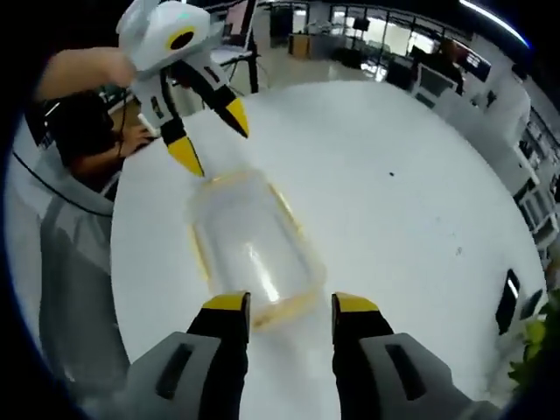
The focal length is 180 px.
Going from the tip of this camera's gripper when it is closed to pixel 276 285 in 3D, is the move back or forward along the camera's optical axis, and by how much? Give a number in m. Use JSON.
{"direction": "forward", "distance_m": 0.095}

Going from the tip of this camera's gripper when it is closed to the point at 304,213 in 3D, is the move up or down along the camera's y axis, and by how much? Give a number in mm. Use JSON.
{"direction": "up", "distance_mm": 54}

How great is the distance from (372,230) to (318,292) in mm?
124

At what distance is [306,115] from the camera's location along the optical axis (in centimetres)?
43.5

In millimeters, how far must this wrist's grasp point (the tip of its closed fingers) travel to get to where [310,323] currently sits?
105

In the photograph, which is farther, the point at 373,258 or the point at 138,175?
the point at 138,175

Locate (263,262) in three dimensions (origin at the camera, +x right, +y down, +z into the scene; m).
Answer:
(-0.032, 0.067, 0.239)

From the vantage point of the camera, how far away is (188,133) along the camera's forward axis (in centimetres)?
41.9

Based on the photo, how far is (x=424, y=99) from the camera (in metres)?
1.293

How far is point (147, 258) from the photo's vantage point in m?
0.237

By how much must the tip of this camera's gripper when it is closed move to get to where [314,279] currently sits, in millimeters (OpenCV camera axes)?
(23, 30, 98)

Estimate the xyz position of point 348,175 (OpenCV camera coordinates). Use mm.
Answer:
(111, -68, 319)

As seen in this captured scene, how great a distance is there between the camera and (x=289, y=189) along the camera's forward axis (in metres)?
0.303

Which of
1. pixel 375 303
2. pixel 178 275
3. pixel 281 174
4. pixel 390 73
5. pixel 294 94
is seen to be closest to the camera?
pixel 375 303

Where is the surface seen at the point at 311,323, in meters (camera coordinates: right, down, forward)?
(0.028, 0.134, 0.196)

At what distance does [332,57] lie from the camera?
131.68 inches

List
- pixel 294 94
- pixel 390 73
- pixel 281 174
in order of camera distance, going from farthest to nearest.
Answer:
1. pixel 390 73
2. pixel 294 94
3. pixel 281 174

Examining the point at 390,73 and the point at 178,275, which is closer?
the point at 178,275

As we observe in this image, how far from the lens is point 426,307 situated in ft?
0.621

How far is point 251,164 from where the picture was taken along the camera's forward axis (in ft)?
1.111

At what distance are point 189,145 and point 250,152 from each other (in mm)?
212

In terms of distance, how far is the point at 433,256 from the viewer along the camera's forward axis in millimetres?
230

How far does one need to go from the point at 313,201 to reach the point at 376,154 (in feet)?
0.646

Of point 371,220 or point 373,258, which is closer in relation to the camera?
point 373,258

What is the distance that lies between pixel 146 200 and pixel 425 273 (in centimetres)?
52.5

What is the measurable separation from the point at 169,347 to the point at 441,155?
2.044 ft

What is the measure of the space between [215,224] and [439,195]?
440 mm
